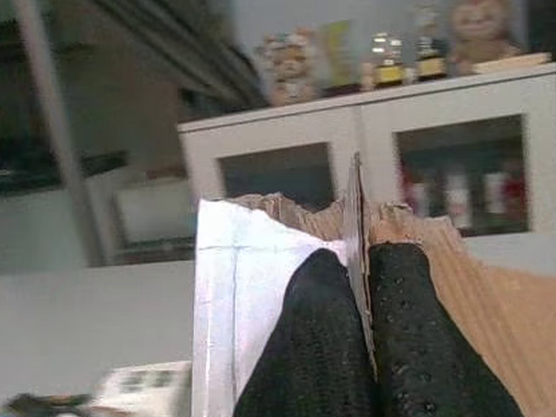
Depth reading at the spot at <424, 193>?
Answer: ~110.7 centimeters
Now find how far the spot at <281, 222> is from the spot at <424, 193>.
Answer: ~101.9 centimeters
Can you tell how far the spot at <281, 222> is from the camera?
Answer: ~13.5 centimeters
